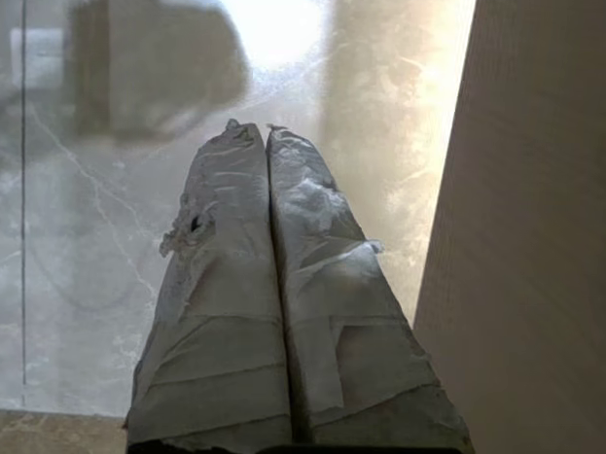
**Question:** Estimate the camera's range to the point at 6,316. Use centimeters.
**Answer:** 76.7

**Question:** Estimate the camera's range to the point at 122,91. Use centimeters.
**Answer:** 70.2

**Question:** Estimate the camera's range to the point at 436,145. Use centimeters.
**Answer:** 79.4

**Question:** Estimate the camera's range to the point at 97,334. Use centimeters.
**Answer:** 79.8

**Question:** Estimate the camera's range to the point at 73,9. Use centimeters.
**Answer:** 66.1

